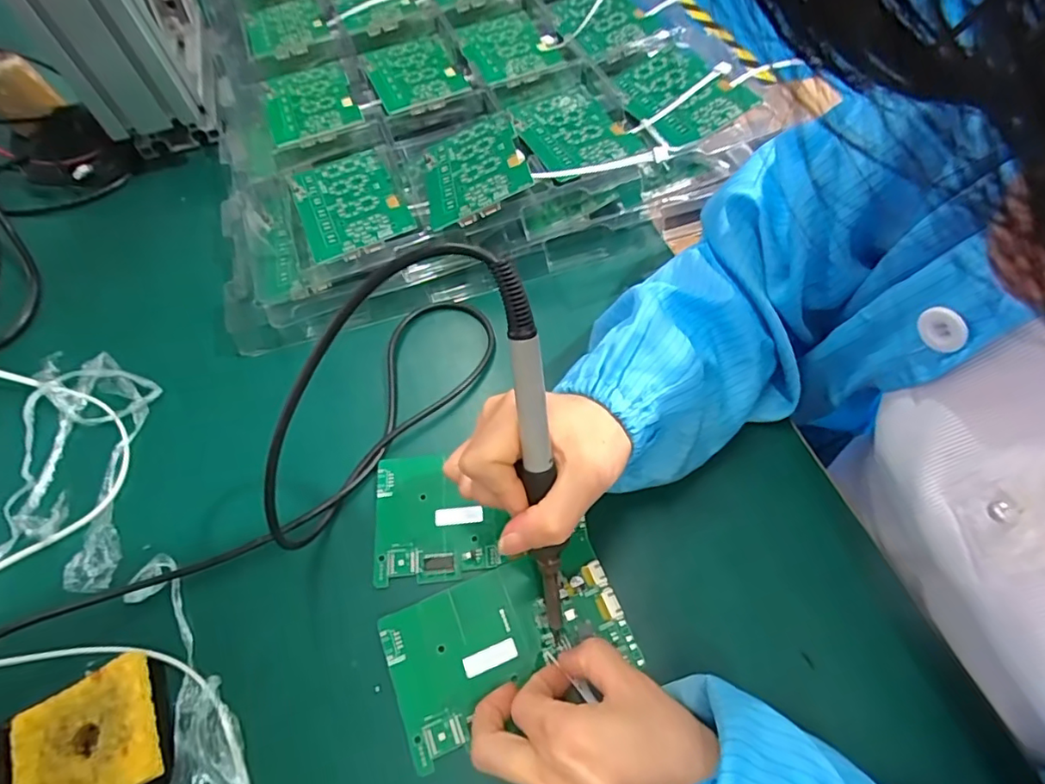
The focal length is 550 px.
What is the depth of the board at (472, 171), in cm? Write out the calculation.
Edge pixels: (425, 193), (524, 153)
True span across the view ≈ 8.6 cm
Span in the image = √((524 - 425)² + (193 - 153)²) = 107 px
Depth = focal length × true span / span in the image = 550 × 8.6 / 107 = 44.2 cm
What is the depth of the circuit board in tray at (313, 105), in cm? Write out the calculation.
Edge pixels: (266, 119), (350, 91)
True span across the view ≈ 8.6 cm
Span in the image = √((350 - 266)² + (119 - 91)²) = 89 px
Depth = focal length × true span / span in the image = 550 × 8.6 / 89 = 53.1 cm
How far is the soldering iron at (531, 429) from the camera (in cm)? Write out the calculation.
Edge pixels: (511, 266), (558, 644)
True span across the view ≈ 18.1 cm
Span in the image = √((558 - 511)² + (644 - 266)²) = 381 px
Depth = focal length × true span / span in the image = 550 × 18.1 / 381 = 26.1 cm
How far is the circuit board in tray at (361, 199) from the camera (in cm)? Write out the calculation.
Edge pixels: (300, 222), (398, 190)
True span across the view ≈ 8.6 cm
Span in the image = √((398 - 300)² + (222 - 190)²) = 103 px
Depth = focal length × true span / span in the image = 550 × 8.6 / 103 = 45.9 cm
